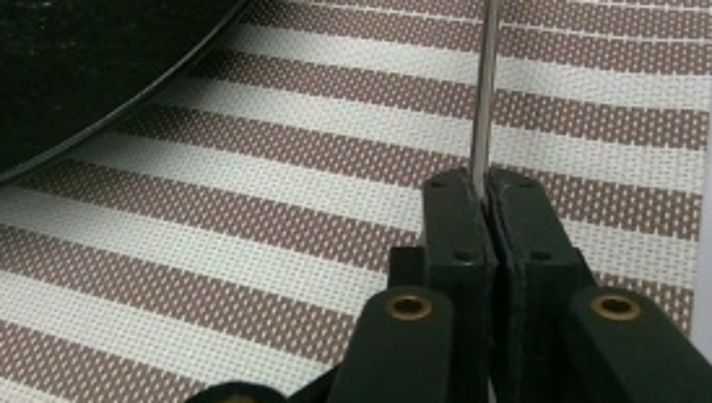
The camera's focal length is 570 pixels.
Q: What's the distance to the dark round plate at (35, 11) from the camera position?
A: 19.7 cm
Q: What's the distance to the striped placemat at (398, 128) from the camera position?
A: 14.8 cm
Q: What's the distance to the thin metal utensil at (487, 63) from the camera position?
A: 14.5 cm
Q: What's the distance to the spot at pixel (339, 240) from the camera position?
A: 13.7 cm
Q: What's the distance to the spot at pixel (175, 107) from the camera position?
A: 17.1 cm
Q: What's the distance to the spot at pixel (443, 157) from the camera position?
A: 14.1 cm
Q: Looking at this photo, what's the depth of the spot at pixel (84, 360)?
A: 13.9 cm
